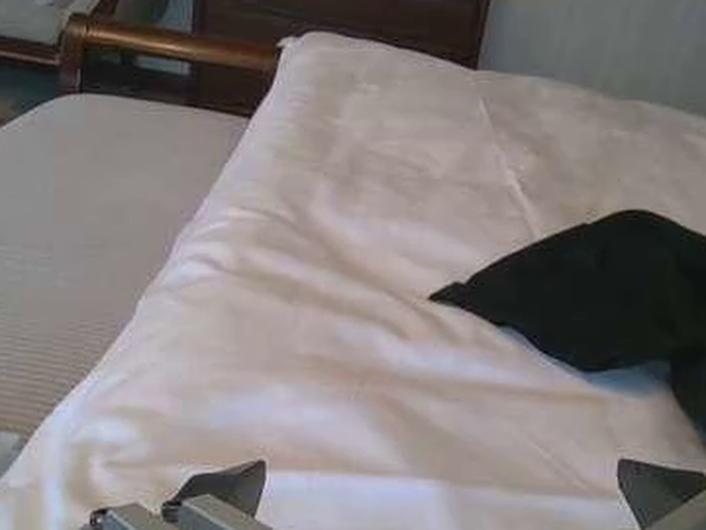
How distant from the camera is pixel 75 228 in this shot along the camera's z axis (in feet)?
3.372

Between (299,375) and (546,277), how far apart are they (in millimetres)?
245

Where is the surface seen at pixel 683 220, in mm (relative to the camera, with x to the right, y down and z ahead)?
(374, -50, 855)

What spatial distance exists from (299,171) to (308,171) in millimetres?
11

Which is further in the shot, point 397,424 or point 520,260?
point 520,260

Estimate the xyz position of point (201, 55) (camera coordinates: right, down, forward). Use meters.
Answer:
(-0.329, -0.454, 1.731)

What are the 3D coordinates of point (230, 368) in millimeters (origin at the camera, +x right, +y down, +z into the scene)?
(-70, 60, 449)

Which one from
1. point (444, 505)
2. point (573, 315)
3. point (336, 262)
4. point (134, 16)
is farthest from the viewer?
point (134, 16)

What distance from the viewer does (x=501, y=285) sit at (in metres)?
0.585

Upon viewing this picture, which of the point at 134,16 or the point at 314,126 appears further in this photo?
the point at 134,16

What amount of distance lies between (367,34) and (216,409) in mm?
2870

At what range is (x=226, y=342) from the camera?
0.472 meters

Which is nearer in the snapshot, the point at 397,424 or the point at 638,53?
the point at 397,424

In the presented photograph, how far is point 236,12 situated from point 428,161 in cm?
240.2

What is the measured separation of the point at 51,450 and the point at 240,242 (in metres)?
0.251

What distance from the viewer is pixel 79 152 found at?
130.8 cm

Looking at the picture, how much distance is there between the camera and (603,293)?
0.585 metres

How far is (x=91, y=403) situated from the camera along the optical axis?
0.427 m

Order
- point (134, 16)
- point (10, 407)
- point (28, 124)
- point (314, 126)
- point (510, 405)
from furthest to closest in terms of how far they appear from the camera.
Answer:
point (134, 16)
point (28, 124)
point (314, 126)
point (10, 407)
point (510, 405)

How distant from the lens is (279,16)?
3088mm

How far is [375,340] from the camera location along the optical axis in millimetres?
498

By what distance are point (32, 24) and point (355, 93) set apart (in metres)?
2.098

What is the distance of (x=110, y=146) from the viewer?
135.5 centimetres
